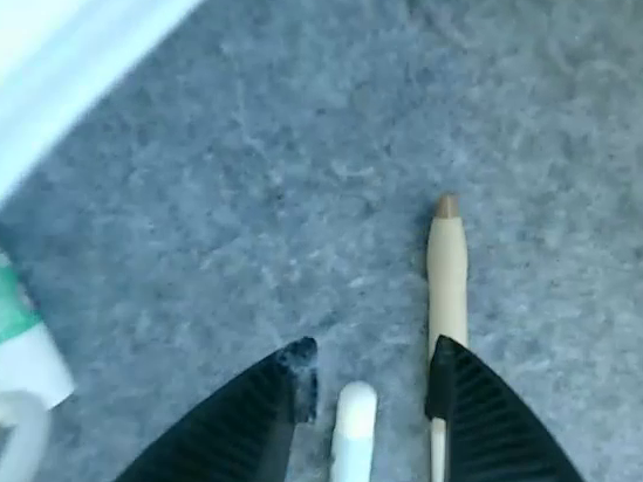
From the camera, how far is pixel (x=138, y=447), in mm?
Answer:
167 mm or so.
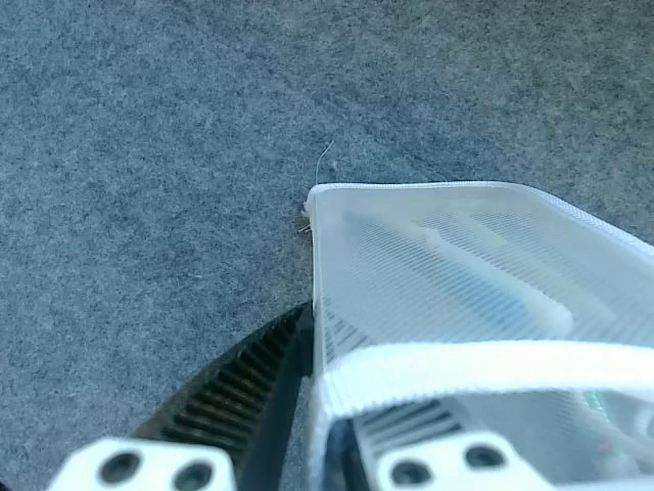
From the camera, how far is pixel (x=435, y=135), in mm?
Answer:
283 mm or so.
